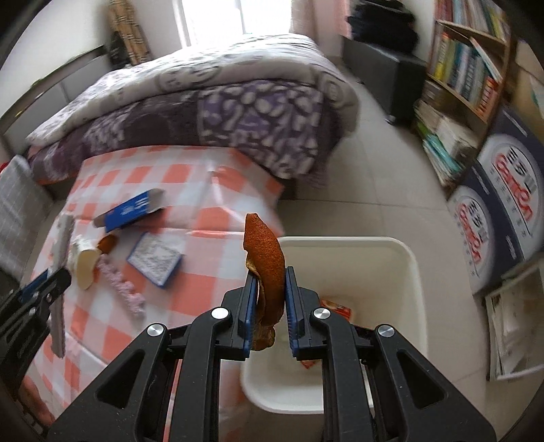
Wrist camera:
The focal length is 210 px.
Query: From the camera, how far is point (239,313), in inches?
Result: 3.1 in
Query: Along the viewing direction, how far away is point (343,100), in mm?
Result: 441 mm
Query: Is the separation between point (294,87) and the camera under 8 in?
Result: Nope
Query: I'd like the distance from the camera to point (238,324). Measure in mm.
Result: 73 mm
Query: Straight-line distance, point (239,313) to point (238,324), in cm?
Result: 0.6 cm
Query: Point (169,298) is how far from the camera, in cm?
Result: 24.2 cm
